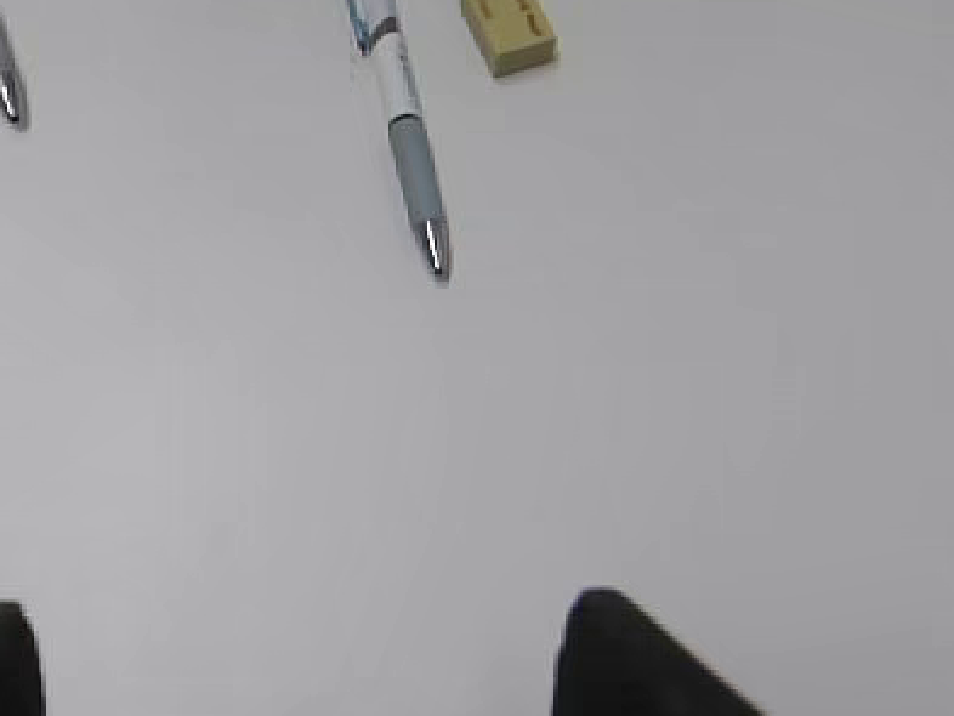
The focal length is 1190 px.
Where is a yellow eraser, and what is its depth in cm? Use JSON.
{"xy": [513, 32], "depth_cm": 38.1}
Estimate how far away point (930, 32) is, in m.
0.386
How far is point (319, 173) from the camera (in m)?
0.375
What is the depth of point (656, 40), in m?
0.389
